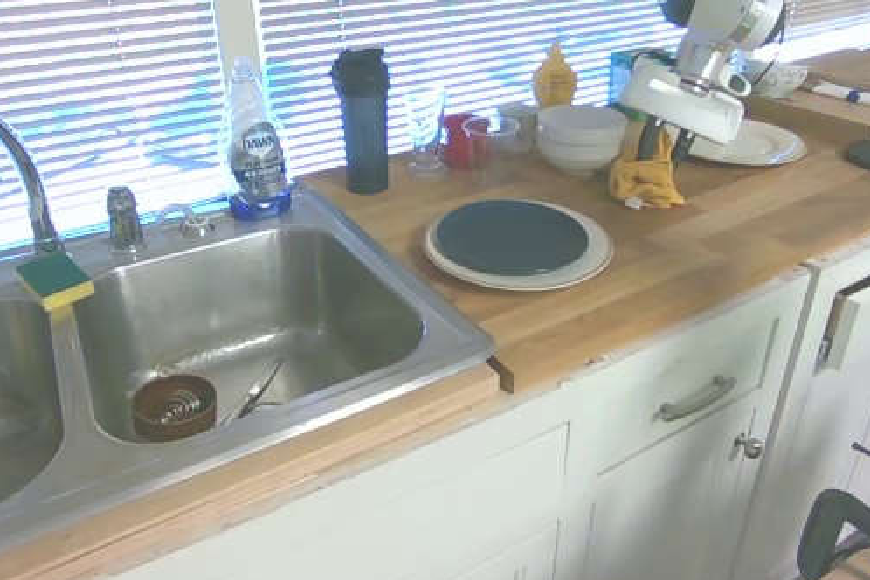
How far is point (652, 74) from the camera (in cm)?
110.3
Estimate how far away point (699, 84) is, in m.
1.104
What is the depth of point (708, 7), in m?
0.980
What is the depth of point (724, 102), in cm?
111.4
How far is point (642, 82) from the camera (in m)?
1.105
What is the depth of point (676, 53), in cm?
111.0
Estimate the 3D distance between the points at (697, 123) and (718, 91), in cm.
5.7
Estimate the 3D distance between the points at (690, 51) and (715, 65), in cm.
4.3
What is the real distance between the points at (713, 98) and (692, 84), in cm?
4.8
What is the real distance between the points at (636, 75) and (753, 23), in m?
0.180
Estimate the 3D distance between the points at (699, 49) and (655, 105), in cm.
10.5
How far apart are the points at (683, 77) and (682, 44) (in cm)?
5.3
